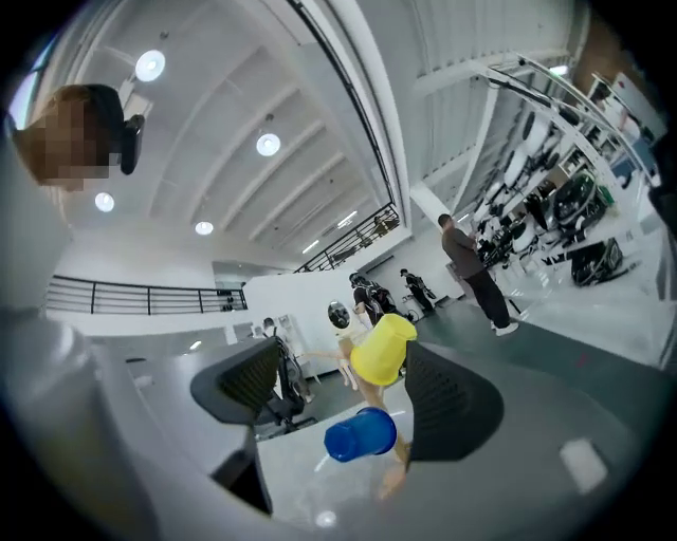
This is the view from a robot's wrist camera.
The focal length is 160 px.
**Question:** How far into the scene is the spot at (458, 252), counting from the camera?
A: 2.30 meters
B: 1.59 meters
**Answer:** B

**Question:** Give me the depth of the spot at (360, 320).
A: 6.84 meters
B: 3.14 meters
**Answer:** B

**Question:** Which is more close to camera, the spot at (396, 180) or the spot at (244, 180)?
A: the spot at (244, 180)
B: the spot at (396, 180)
**Answer:** B

**Question:** How much distance separates the camera from the spot at (296, 146)?
A: 8.93 meters
B: 4.28 meters
**Answer:** B

**Question:** In this photo, does the spot at (276, 287) lie less than 9.5 meters from the point the shot was taken from?
A: No
B: Yes
**Answer:** B

**Question:** the depth at the spot at (469, 155)?
A: 5.05 meters
B: 2.34 meters
**Answer:** B

**Question:** What's the length of the vector from the spot at (244, 180) to the spot at (458, 252)?
A: 17.10 meters
B: 5.96 meters
C: 8.47 meters
D: 12.03 meters
**Answer:** B

